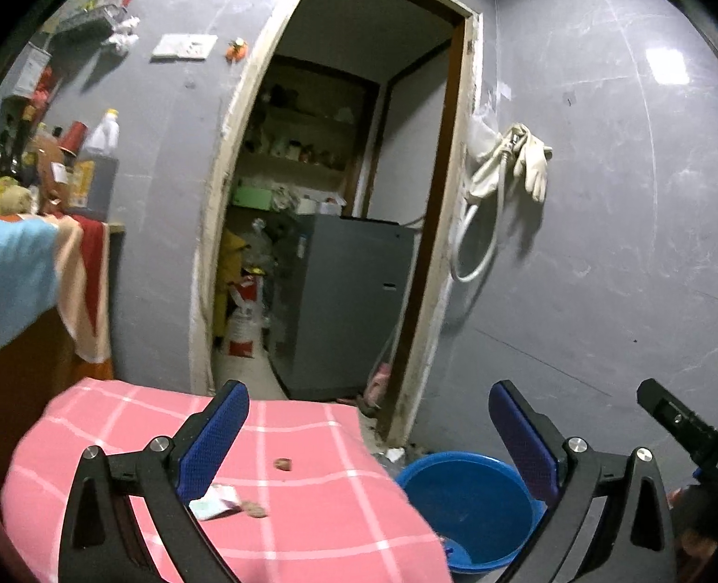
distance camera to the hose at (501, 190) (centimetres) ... 73.6
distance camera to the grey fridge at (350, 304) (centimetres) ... 121.7
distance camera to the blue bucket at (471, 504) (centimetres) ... 44.4
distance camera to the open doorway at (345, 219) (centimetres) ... 111.9
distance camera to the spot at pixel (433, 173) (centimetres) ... 96.0
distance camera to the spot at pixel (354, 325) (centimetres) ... 124.6
